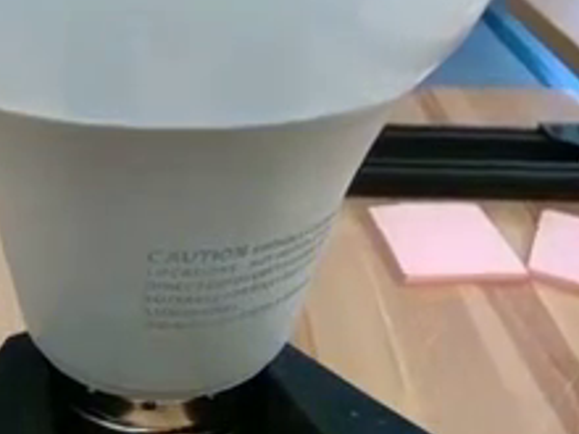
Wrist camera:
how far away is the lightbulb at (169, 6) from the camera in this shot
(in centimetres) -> Roughly 5.9 cm
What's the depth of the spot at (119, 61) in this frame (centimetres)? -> Roughly 6.0 cm
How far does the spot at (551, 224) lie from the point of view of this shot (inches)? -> Roughly 24.1 in
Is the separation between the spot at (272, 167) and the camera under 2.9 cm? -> No
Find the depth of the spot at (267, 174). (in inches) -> Roughly 2.8 in
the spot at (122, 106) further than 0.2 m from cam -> No
